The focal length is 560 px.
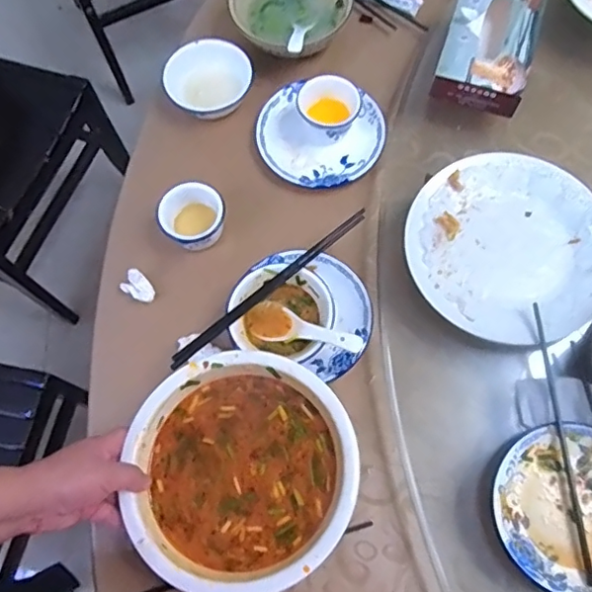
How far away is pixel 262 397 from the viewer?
57.0 centimetres

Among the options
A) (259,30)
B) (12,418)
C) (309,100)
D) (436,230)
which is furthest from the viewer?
(12,418)

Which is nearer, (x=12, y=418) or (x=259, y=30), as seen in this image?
(x=259, y=30)

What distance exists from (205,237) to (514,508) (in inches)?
16.74

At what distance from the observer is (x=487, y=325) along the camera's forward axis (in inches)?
22.65

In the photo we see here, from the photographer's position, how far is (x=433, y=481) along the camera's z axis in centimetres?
57.8

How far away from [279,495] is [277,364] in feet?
0.413

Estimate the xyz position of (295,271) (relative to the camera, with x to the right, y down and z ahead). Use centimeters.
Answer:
(0.0, -2.7, 61.1)

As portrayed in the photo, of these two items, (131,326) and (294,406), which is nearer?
(294,406)

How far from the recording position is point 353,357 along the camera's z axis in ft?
2.014

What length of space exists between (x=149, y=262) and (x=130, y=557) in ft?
1.057

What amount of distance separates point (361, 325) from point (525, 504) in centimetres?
24.1

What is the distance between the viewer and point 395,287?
0.651m

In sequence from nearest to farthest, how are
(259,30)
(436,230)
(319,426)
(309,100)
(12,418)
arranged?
(319,426)
(436,230)
(309,100)
(259,30)
(12,418)

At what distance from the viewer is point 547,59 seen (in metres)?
0.733

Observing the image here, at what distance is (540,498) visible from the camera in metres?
0.519

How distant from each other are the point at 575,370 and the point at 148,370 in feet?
1.523

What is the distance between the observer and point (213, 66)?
72.9 centimetres

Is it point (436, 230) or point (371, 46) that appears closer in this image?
point (436, 230)

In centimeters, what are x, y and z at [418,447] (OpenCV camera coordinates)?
(13.2, 16.2, 59.5)

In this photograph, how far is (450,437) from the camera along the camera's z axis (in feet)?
1.943

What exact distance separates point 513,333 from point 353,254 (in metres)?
0.199

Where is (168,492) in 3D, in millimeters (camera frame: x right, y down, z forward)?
(-122, 189, 541)
